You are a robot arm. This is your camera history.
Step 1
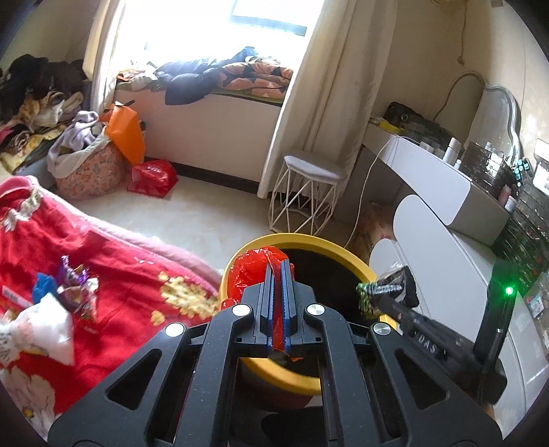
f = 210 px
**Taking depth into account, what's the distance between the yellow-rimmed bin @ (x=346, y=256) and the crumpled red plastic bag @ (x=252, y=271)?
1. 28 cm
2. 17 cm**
1

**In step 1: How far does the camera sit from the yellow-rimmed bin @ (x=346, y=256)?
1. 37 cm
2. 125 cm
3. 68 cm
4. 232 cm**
1

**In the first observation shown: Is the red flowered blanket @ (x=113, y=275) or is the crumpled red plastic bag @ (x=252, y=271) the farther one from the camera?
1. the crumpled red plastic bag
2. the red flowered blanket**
2

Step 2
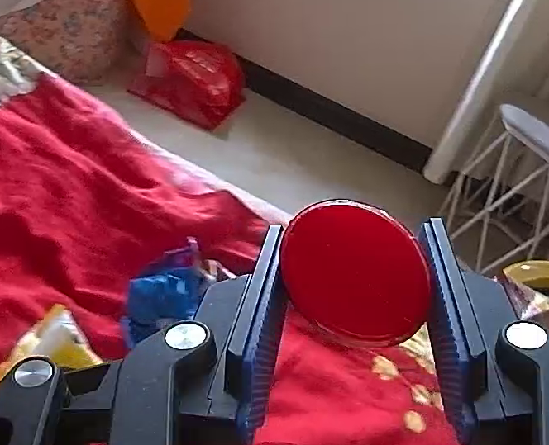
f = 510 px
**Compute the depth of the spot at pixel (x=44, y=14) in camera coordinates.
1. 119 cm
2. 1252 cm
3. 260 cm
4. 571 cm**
1

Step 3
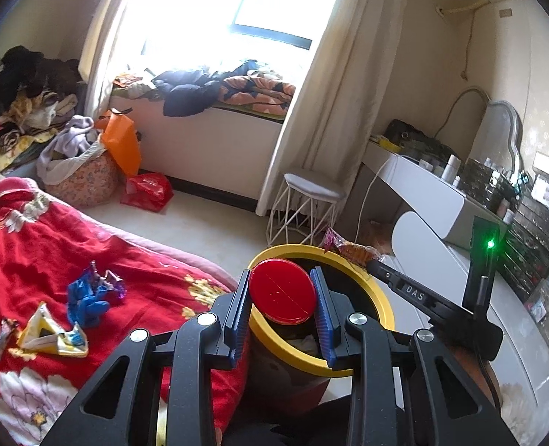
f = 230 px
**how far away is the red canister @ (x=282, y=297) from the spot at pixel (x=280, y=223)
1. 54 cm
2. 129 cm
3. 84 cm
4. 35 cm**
2

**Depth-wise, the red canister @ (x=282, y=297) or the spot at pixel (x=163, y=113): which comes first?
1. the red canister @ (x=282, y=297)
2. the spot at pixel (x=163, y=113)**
1

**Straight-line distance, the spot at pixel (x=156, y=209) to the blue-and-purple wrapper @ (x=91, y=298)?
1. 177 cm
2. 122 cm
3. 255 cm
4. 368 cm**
2

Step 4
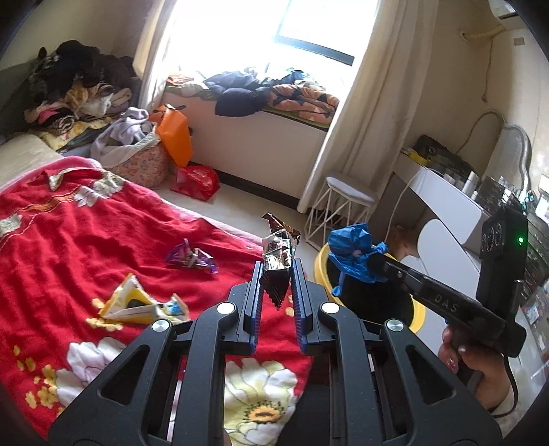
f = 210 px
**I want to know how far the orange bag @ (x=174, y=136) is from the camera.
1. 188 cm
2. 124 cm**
2

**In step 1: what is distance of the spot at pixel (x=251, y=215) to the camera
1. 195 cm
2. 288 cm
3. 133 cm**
3

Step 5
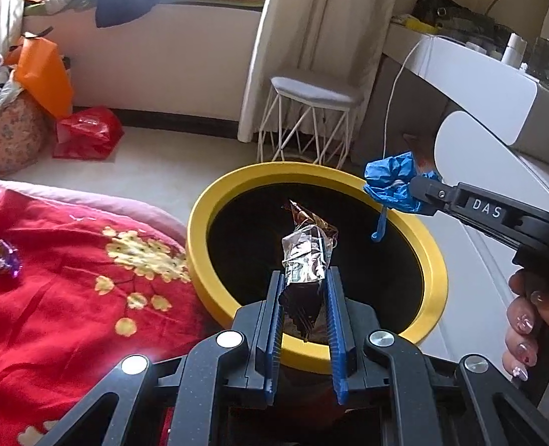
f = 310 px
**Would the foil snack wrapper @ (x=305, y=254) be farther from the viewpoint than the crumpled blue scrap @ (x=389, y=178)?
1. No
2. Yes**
1

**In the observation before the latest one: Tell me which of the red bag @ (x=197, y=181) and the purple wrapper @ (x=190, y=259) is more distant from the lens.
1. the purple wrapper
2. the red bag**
2

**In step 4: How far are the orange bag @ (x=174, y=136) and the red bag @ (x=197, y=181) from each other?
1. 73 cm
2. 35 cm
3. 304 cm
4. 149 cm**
2

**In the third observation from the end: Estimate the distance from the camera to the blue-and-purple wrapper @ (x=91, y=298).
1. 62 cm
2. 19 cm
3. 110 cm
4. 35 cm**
2

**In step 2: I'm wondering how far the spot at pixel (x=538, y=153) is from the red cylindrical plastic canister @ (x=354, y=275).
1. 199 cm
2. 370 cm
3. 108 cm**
3

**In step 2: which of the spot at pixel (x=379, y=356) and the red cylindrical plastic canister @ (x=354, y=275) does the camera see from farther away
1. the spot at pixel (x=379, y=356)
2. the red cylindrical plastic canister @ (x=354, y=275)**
1

